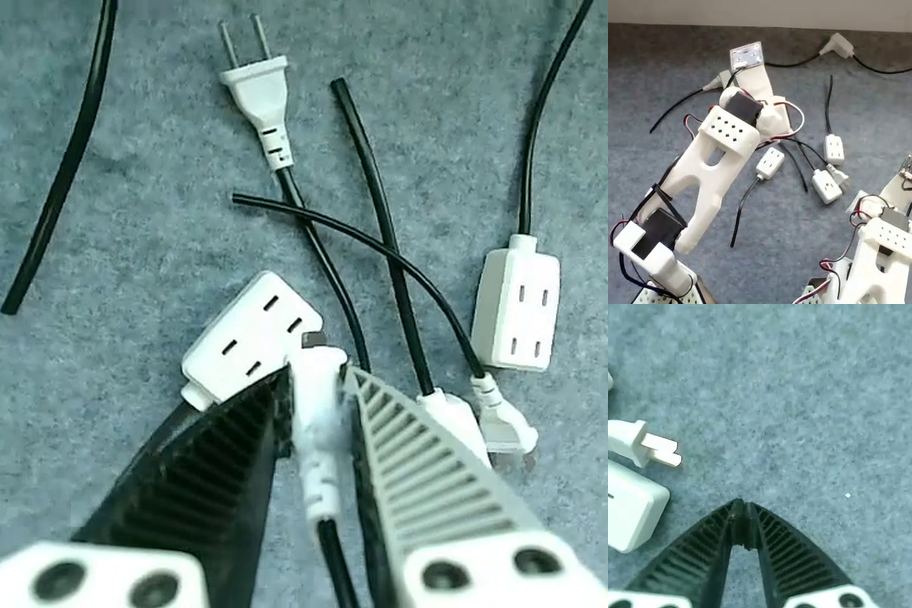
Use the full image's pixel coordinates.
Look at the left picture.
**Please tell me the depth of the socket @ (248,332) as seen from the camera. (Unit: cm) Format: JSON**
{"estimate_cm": 20.9}

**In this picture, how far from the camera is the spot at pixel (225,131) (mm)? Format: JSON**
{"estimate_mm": 218}

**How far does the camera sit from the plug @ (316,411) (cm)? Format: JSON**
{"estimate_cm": 12.5}

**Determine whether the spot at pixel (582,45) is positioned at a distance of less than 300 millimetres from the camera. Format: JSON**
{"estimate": true}

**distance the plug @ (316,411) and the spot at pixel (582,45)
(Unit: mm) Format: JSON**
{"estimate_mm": 218}

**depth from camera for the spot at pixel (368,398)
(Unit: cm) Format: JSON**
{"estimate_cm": 11.8}

